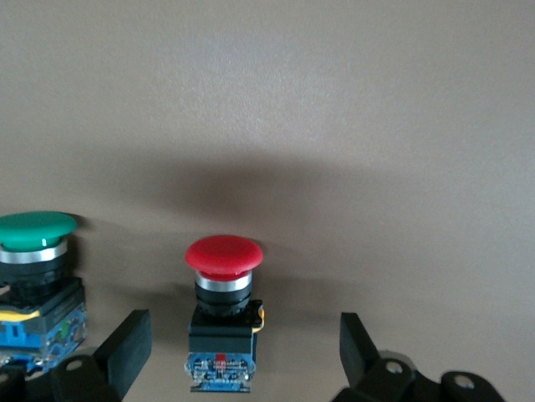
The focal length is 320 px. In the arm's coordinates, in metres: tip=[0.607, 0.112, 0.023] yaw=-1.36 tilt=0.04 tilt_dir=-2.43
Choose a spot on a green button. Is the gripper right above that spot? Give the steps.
Green button: at (33, 280)
Where the gripper would land: (248, 316)
Gap right in the image ~ -0.103 m
Gap up in the image ~ 0.023 m
Image right, in the arm's axes = (cos(yaw), sin(yaw)) = (cos(-1.36), sin(-1.36)) = (0.209, -0.978)
Image up, in the arm's axes = (-sin(yaw), cos(yaw)) = (0.978, 0.209)
Move = gap right * image right + gap up * image up = -0.103 * (0.209, -0.978) + 0.023 * (0.978, 0.209) = (0.001, 0.106) m
Target = tip + move = (0.607, 0.112) + (0.001, 0.106) = (0.608, 0.218) m
Length of the move = sqrt(0.001**2 + 0.106**2) = 0.106 m
Lined up (within 0.02 m)? 0.106 >= 0.02, so no
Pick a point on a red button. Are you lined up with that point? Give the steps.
Red button: at (221, 314)
Where the gripper would land: (248, 316)
Gap right in the image ~ -0.013 m
Gap up in the image ~ 0.003 m
Image right, in the arm's axes = (cos(yaw), sin(yaw)) = (cos(-1.36), sin(-1.36)) = (0.209, -0.978)
Image up, in the arm's axes = (-sin(yaw), cos(yaw)) = (0.978, 0.209)
Move = gap right * image right + gap up * image up = -0.013 * (0.209, -0.978) + 0.003 * (0.978, 0.209) = (0.000, 0.013) m
Target = tip + move = (0.607, 0.112) + (0.000, 0.013) = (0.607, 0.125) m
Length of the move = sqrt(0.000**2 + 0.013**2) = 0.013 m
Lined up (within 0.02 m)? 0.013 < 0.02, so yes
